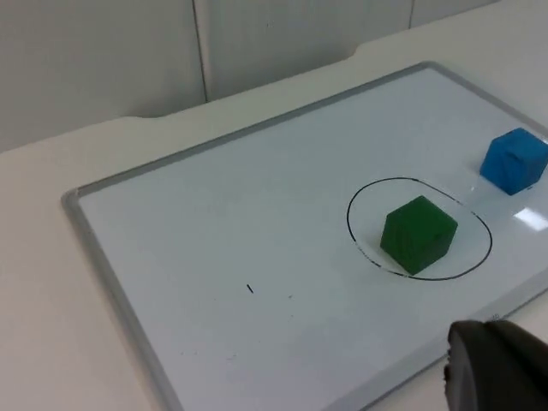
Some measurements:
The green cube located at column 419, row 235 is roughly seven centimetres across.
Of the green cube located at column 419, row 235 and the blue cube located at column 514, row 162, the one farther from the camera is the blue cube.
